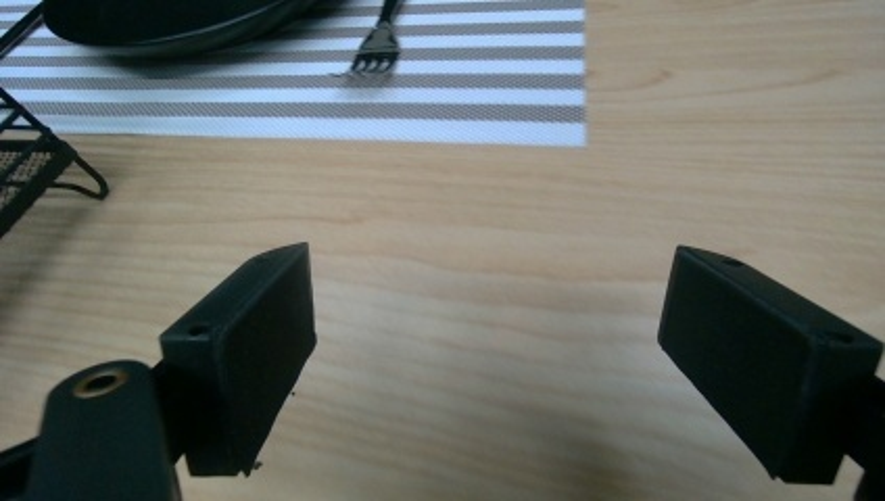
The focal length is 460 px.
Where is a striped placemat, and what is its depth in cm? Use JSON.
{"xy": [483, 86], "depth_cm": 21.7}
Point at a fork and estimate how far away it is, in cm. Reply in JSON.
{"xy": [376, 57], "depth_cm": 23.6}
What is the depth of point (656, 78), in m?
0.203
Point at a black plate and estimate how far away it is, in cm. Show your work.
Pixel: (145, 28)
Endpoints: (49, 28), (276, 28)
Apparent size = 276 - 49 = 227 px
True size ~ 13.3 cm
Depth = focal length * true size / apparent size = 460 * 13.3 / 227 = 27.0 cm
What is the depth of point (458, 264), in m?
0.162
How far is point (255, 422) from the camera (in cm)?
7.4
